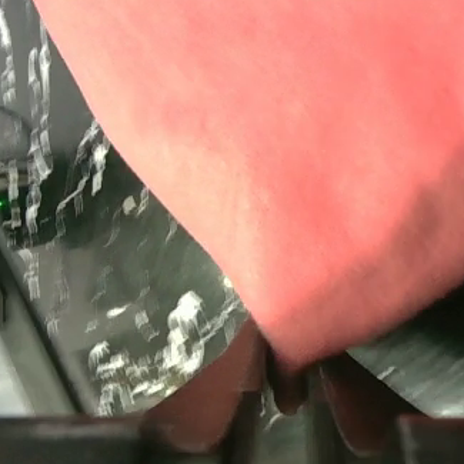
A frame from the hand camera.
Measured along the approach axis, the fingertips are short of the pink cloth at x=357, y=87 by 17 millimeters.
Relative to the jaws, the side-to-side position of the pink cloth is 15 millimeters to the right.
